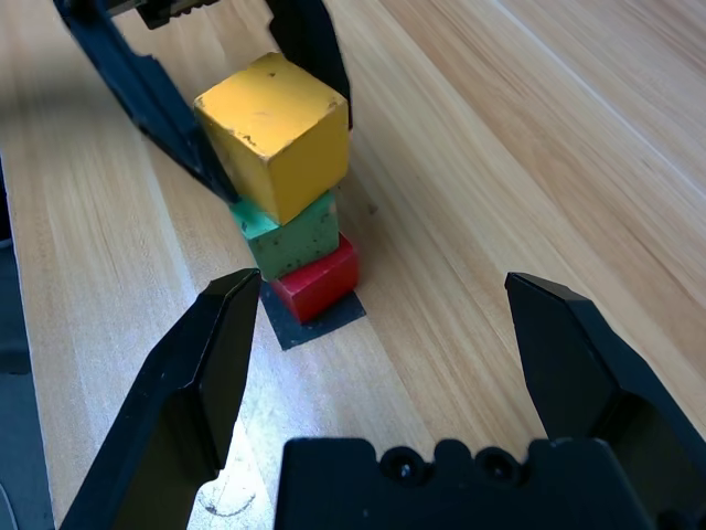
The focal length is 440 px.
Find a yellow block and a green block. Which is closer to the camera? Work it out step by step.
Yellow block: pixel (276, 124), depth ≈ 15.3 cm
Green block: pixel (282, 248), depth ≈ 18.9 cm
Depths: 15.3 < 18.9
Closer to the camera: yellow block
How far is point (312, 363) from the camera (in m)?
0.229
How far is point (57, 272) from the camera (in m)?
0.262
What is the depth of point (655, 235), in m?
0.259
